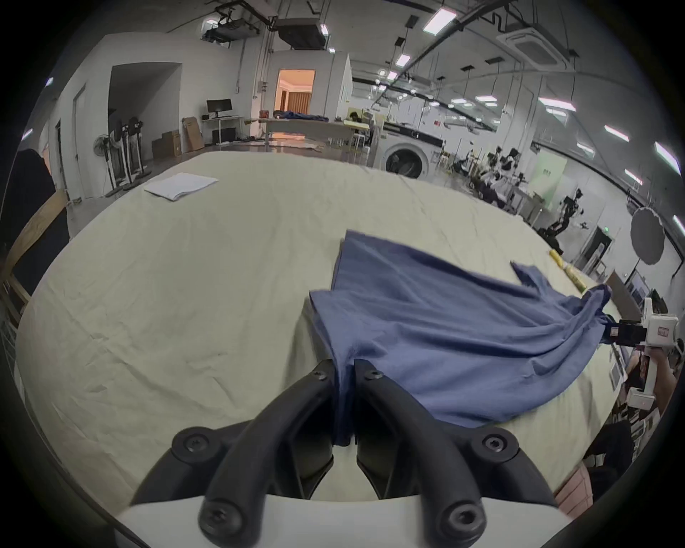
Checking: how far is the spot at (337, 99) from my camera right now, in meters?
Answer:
4.472 m.
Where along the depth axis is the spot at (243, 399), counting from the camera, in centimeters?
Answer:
14.1 cm.
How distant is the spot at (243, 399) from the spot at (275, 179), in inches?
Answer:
21.2 in.
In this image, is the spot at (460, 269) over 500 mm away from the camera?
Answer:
No.
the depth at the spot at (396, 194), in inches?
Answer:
23.7 in.
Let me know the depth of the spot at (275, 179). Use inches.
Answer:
20.2 in.
